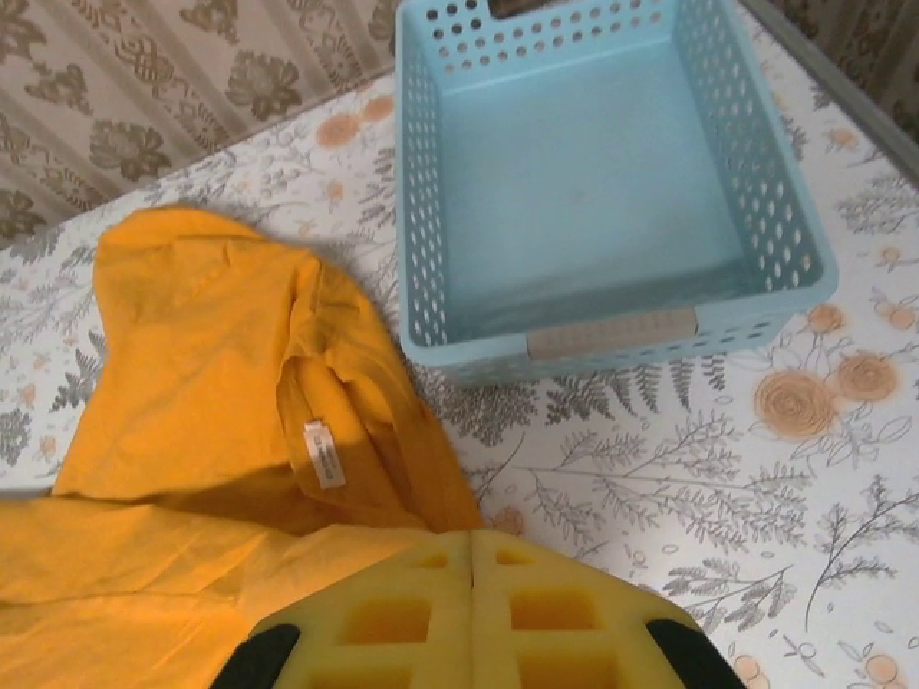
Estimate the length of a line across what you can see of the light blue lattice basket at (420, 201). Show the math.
Real size ≈ 21.6 cm
Opposite edges: (398, 191), (805, 187)
Apparent size = √((805 - 398)² + (191 - 187)²) = 407 px
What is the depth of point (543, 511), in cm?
32.0
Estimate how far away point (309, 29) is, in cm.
47.6
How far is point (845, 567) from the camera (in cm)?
27.4
